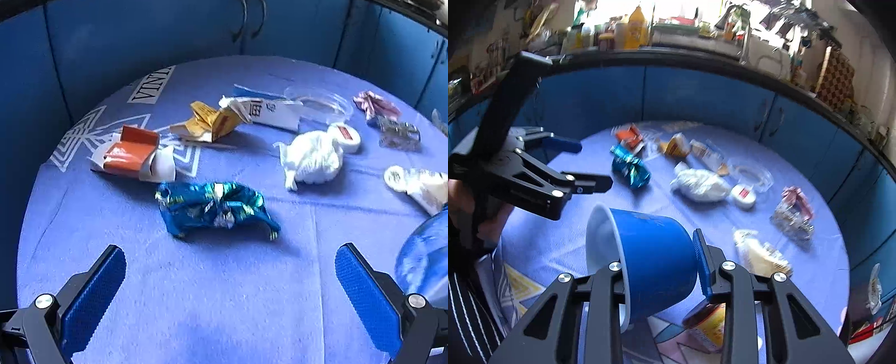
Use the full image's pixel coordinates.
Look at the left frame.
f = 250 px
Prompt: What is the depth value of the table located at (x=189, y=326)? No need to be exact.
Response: 134 mm

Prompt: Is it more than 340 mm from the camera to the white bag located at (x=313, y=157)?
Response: no

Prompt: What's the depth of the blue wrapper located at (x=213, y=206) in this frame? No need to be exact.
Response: 161 mm

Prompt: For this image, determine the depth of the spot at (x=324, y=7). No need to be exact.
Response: 653 mm

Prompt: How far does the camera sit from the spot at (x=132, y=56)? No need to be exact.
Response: 320 mm

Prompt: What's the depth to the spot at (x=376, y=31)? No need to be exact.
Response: 1023 mm

